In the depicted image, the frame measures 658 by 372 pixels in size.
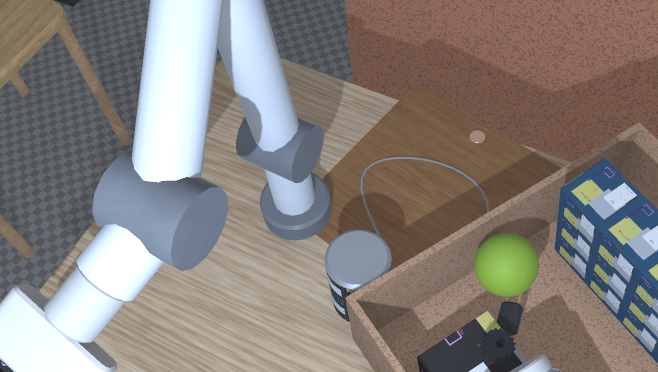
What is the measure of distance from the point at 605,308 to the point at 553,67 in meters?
0.619

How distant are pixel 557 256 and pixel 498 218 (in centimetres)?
13.5

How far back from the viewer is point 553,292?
2.836 ft

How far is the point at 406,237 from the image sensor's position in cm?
92.5

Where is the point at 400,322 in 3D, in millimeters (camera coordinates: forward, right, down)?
(861, 85, 163)

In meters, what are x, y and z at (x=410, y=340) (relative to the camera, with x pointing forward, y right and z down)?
(0.848, 0.096, 0.182)

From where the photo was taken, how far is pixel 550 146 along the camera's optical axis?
152.2 centimetres

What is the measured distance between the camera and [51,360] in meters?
0.545

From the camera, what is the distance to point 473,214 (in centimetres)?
93.4

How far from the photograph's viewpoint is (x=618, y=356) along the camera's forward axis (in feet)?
2.677

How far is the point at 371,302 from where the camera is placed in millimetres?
785

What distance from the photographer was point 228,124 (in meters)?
1.053

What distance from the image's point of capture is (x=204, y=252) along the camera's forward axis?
563 mm

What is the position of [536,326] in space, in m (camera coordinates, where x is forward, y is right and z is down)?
(0.844, 0.242, 0.164)
